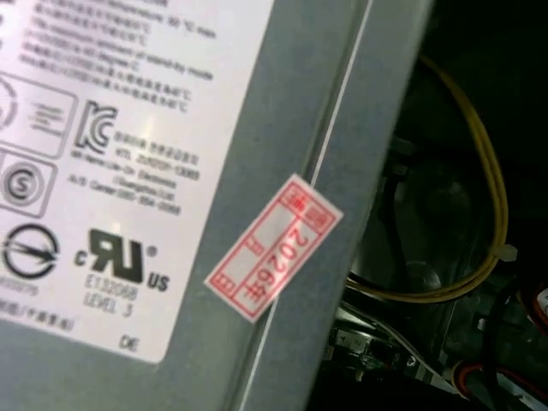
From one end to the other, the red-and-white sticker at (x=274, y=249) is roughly 1.5 centimeters.
